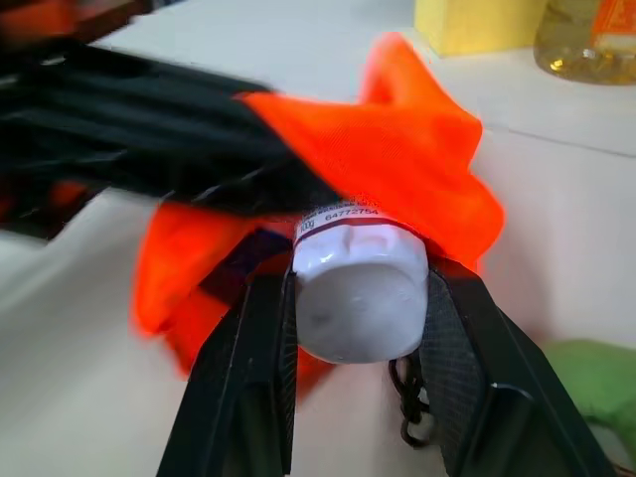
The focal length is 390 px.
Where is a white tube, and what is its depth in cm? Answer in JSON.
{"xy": [360, 293], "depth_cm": 8.0}
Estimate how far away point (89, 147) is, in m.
0.079
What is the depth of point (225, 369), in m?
0.061
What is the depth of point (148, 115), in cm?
8.1
